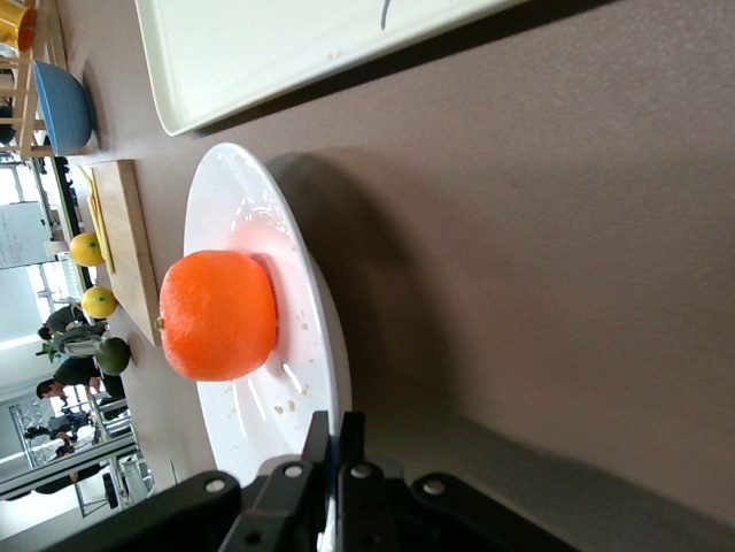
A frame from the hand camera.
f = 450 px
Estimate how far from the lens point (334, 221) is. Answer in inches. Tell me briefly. The range from the camera to point (334, 221) is 7.7 inches.
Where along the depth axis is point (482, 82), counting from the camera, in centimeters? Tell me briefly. Along the camera's viewing axis, point (482, 82) is 12.2 centimeters out.
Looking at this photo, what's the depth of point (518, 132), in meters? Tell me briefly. The range from the camera to point (518, 132) is 0.117 meters.
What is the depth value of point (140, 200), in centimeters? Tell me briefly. In camera coordinates, point (140, 200) has a depth of 52.1 centimeters.
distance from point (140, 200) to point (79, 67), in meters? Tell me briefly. The segment joining point (140, 200) and point (79, 67) has a length of 0.319 meters.
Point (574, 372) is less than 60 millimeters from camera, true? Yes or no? No
